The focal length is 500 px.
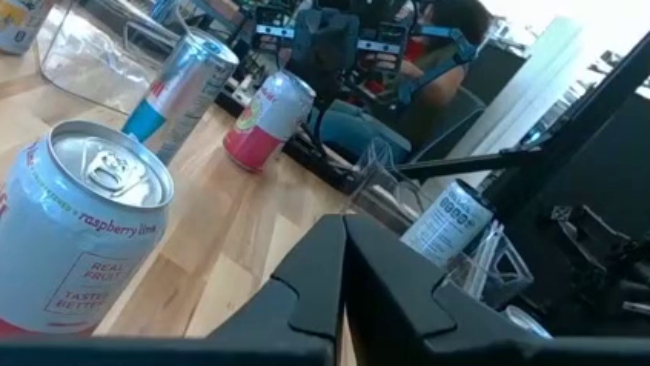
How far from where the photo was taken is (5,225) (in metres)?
0.177

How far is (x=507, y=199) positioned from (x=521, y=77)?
14.753 feet

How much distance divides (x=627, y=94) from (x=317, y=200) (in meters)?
0.469

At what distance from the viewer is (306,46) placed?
0.564 meters

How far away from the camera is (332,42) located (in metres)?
0.557

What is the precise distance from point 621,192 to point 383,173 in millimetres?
2579

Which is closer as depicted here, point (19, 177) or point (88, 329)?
point (19, 177)

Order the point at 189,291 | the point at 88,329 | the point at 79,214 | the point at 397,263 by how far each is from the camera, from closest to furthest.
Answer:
the point at 397,263 → the point at 79,214 → the point at 88,329 → the point at 189,291

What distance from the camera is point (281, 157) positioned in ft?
2.410

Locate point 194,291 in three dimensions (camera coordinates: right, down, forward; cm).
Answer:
(-9.8, 8.0, 37.2)

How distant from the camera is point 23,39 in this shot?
1.481 ft

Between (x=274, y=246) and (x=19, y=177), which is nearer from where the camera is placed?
(x=19, y=177)

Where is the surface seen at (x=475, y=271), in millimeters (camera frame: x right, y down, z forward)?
(225, 131, 766)

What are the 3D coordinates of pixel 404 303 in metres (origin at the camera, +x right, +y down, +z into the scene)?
(0.010, 0.016, 0.068)

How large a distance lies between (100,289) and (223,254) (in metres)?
0.239

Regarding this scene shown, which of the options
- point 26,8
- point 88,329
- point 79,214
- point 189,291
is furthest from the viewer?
point 26,8

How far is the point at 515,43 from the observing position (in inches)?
192.50

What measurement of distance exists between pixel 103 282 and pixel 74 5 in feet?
2.015

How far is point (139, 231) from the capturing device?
0.191 metres

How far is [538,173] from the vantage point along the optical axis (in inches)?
30.30

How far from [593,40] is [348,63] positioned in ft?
15.704

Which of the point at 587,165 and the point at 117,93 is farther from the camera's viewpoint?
the point at 587,165

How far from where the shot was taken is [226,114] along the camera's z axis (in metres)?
0.719
